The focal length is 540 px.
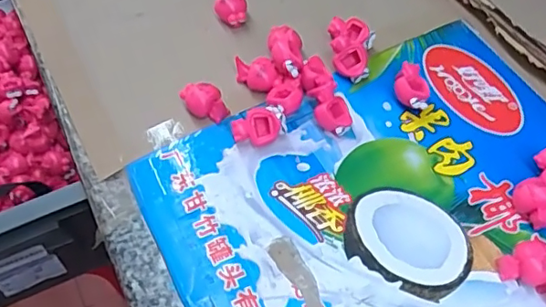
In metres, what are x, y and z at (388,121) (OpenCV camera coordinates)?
(0.084, -0.024, 0.392)

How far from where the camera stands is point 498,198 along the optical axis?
356mm

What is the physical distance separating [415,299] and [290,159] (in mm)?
123

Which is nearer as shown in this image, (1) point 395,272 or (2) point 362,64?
(1) point 395,272

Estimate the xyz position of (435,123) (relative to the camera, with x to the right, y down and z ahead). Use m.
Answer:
(0.119, -0.022, 0.392)

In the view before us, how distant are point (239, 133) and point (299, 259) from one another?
9.3 cm

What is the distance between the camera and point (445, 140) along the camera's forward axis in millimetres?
382

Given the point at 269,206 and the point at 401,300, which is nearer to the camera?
the point at 401,300

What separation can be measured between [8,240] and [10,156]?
11.3cm

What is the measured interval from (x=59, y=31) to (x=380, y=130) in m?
0.268

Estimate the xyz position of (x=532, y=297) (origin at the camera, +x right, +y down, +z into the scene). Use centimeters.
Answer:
(15.5, 8.6, 31.9)

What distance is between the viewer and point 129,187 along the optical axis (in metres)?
0.371

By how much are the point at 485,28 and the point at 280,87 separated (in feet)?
0.601

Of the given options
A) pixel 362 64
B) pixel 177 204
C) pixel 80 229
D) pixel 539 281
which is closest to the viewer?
pixel 539 281

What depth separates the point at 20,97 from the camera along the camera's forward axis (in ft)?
1.814

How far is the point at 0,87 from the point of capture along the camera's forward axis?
558 millimetres

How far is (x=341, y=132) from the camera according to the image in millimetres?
380

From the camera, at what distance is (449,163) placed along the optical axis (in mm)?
372

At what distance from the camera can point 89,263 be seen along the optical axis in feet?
1.788

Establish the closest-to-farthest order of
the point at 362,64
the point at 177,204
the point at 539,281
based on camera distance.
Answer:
the point at 539,281 < the point at 177,204 < the point at 362,64

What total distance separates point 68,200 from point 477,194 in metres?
0.326

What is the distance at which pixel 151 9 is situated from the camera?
17.49 inches
